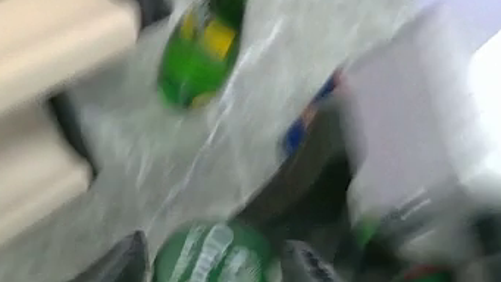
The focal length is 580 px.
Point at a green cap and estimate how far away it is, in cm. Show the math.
Location: (212, 266)
Endpoints: (155, 268), (266, 281)
Apparent size = sqrt((266 - 155)^2 + (281 - 268)^2) = 112 px
Physical size ≈ 2.5 cm
Depth = focal length * physical size / apparent size = 580 * 2.5 / 112 = 12.9 cm
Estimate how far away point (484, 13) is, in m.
0.782
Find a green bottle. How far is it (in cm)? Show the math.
Location: (199, 60)
Endpoints: (187, 10), (239, 36)
Apparent size = sqrt((239 - 187)^2 + (36 - 10)^2) = 58 px
Physical size ≈ 5.2 cm
Depth = focal length * physical size / apparent size = 580 * 5.2 / 58 = 52.0 cm
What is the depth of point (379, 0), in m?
0.801
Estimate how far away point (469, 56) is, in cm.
9.9
